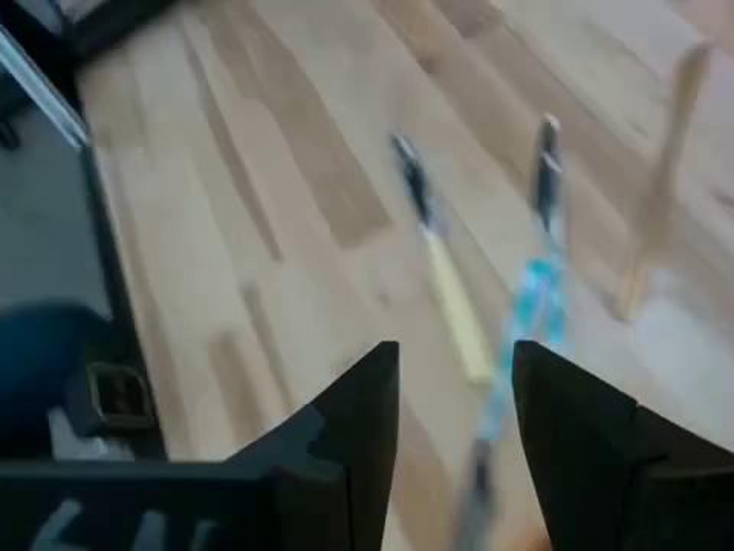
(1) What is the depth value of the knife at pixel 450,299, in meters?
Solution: It's about 0.340 meters away.
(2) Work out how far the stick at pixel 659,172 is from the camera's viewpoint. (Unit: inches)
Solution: It's about 12.4 inches away.
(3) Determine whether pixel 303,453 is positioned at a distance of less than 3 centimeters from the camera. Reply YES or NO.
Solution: NO
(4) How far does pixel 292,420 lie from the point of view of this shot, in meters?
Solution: Around 0.072 meters.
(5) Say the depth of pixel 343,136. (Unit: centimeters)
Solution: 43.0 centimeters.
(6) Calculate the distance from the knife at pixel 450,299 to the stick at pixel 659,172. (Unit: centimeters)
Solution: About 16.4 centimeters.
